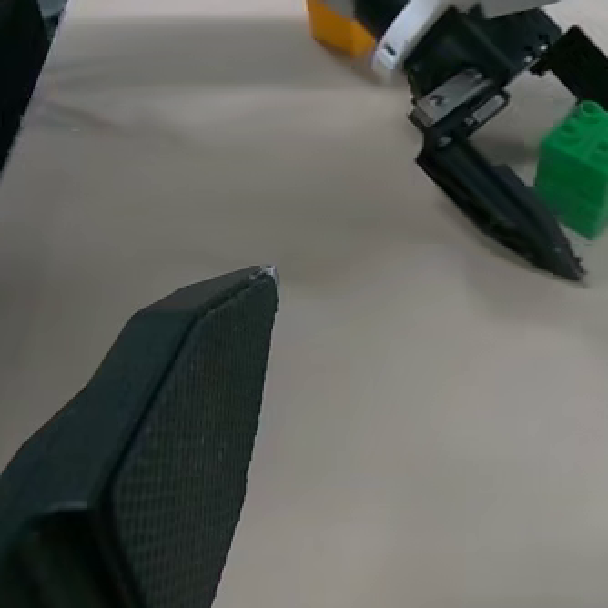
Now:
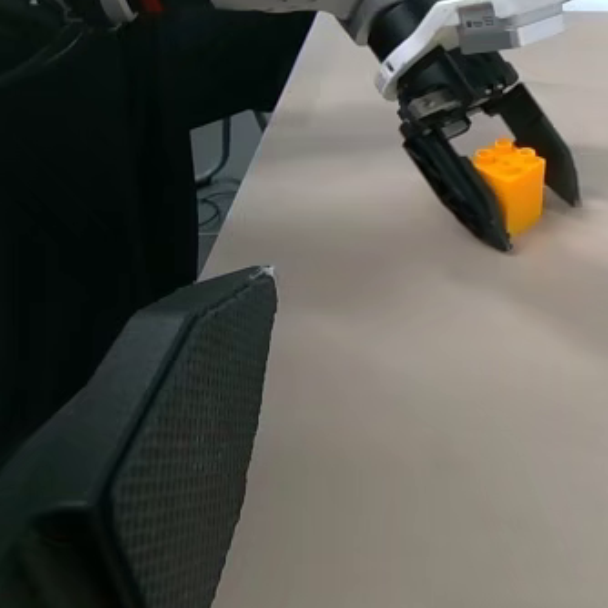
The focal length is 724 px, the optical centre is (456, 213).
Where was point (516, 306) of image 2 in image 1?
[369, 115]
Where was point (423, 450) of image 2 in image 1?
[277, 256]
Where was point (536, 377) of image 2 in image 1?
[388, 181]
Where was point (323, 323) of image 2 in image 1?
[171, 143]
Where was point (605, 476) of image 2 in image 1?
[451, 265]
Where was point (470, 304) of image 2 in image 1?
[323, 115]
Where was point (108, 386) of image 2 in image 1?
on the gripper
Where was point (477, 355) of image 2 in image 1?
[330, 164]
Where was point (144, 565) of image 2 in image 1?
on the gripper
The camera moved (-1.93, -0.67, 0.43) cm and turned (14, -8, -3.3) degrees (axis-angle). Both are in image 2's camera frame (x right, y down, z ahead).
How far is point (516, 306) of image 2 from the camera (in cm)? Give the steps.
Match in image 1: (369, 115)
Lens distortion: small
Corrected for the turn = (369, 115) rotated by (-14, 8, 3.3) degrees = (472, 291)
Parallax in x = 472 − 516 = -44 px
Pixels from centre = 472 − 456 = 16 px
Depth = (focal length × move right − pixels from centre × move ahead) ÷ parallax = (724 × (-1.93) − 16 × 0.43) ÷ (-44) = (-1397.32 − 6.88) ÷ (-44) = -1404.2 ÷ (-44) = 31.9 cm
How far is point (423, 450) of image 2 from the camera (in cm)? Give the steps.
Match in image 1: (277, 256)
Lens distortion: small
Corrected for the turn = (277, 256) rotated by (-14, 8, 3.3) degrees = (369, 429)
Parallax in x = 369 − 423 = -54 px
Pixels from centre = 369 − 456 = -87 px
Depth = (focal length × move right − pixels from centre × move ahead) ÷ parallax = (724 × (-1.93) − (-87) × 0.43) ÷ (-54) = (-1397.32 − (-37.41)) ÷ (-54) = -1359.91 ÷ (-54) = 25.2 cm
